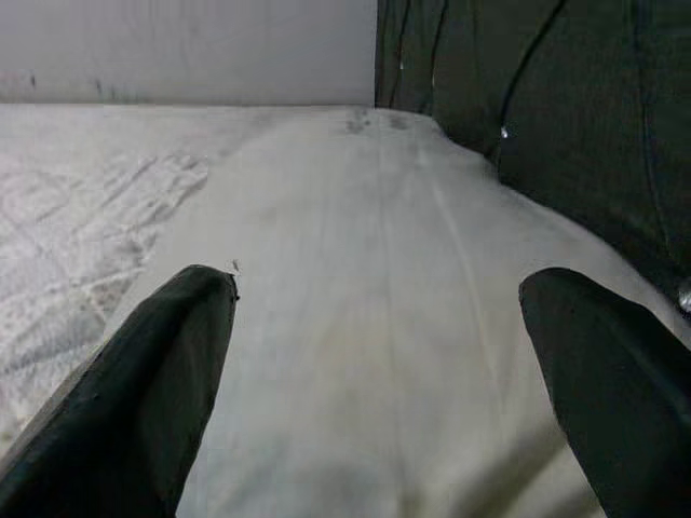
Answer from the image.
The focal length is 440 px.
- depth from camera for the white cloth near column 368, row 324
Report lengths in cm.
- Approximately 18.5 centimetres.
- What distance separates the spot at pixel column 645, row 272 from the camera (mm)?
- 229 millimetres, roughly.
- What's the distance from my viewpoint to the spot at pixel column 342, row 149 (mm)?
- The camera is 360 millimetres from the spot at pixel column 342, row 149.
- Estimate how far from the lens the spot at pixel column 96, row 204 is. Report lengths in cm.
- Roughly 68.5 centimetres.
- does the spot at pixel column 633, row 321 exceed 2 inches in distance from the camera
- yes
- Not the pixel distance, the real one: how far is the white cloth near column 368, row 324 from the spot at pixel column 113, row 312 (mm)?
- About 367 millimetres, straight-line.
